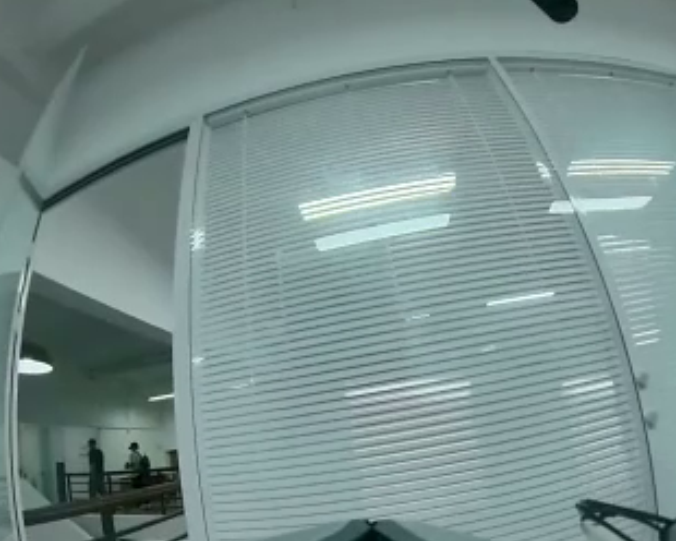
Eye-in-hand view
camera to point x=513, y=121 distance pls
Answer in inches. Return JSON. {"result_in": 39.9}
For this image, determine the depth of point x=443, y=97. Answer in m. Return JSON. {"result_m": 1.104}
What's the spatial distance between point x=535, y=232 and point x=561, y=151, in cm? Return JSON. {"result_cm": 34.2}
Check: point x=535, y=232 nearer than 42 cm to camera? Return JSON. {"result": false}
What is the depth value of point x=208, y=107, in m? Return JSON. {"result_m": 1.230}
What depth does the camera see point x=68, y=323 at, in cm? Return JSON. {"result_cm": 293.5}
